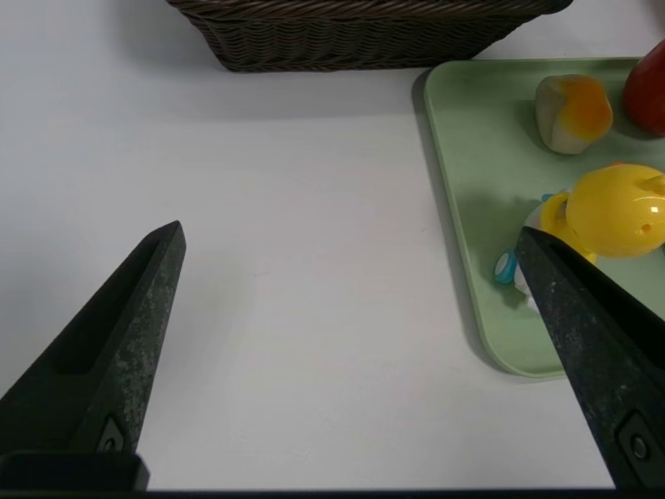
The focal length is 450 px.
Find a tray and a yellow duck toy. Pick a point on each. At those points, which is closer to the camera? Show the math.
Tray: at (501, 170), depth ≈ 36.4 cm
Yellow duck toy: at (612, 217), depth ≈ 23.6 cm
Comparison: 23.6 < 36.4
Answer: yellow duck toy
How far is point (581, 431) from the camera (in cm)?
29.8
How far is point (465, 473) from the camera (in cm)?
28.3
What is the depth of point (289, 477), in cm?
27.4
